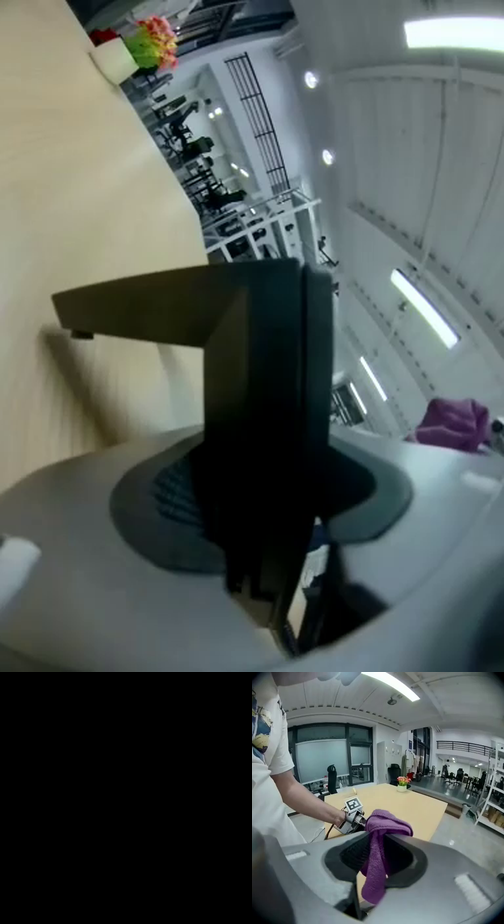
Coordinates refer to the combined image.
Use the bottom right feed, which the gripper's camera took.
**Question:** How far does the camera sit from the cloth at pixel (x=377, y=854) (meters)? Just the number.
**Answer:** 0.091

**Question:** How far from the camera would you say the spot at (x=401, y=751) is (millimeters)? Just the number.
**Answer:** 2431

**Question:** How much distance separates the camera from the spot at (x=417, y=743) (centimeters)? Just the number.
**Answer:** 368.7

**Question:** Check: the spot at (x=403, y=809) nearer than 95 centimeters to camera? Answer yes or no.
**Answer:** yes

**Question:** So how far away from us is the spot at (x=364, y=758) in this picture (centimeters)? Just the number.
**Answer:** 249.9

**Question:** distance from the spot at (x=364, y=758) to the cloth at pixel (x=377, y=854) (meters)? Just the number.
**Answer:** 2.883

